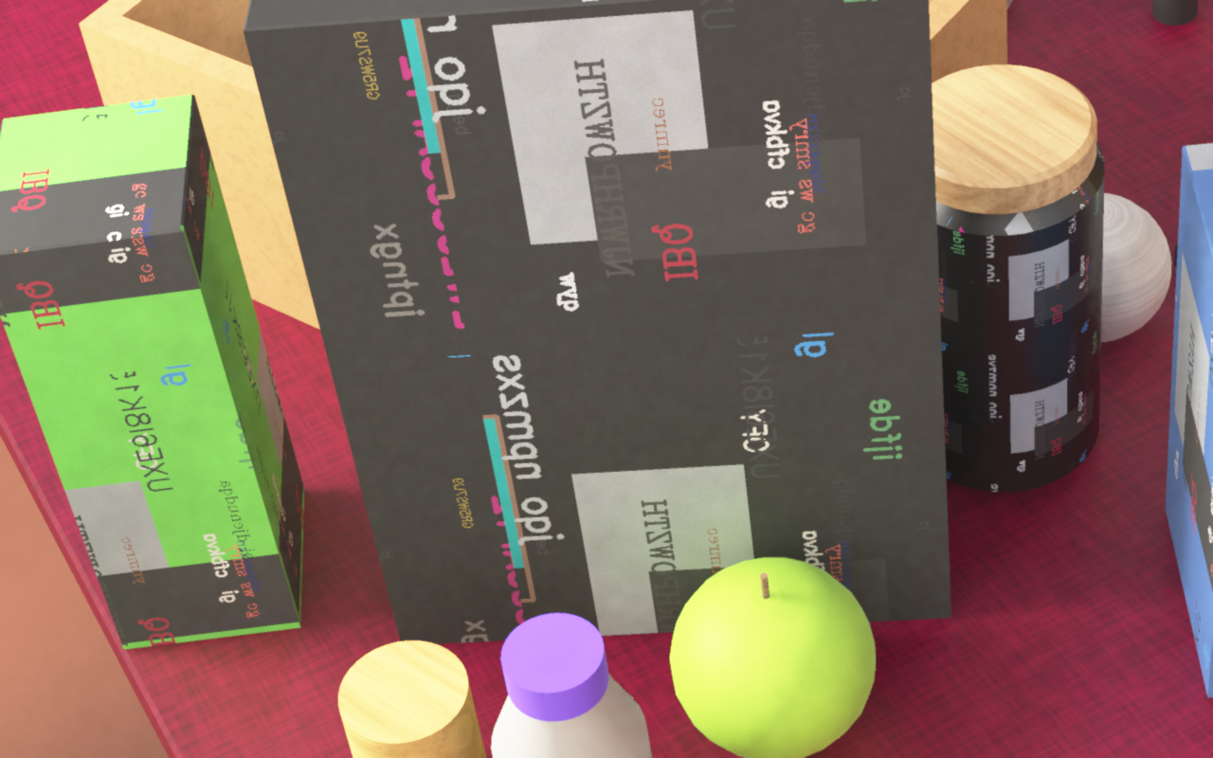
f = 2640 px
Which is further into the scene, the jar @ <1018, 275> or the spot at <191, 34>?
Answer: The spot at <191, 34>
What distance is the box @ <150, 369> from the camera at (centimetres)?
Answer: 86.2 centimetres
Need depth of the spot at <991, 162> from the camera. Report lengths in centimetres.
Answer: 86.6 centimetres
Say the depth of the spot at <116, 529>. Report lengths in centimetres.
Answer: 91.2 centimetres
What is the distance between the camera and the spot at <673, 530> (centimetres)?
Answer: 89.4 centimetres
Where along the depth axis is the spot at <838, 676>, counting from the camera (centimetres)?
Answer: 85.0 centimetres
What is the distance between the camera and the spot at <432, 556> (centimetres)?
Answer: 90.7 centimetres
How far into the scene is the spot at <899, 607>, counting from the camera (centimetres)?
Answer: 91.8 centimetres
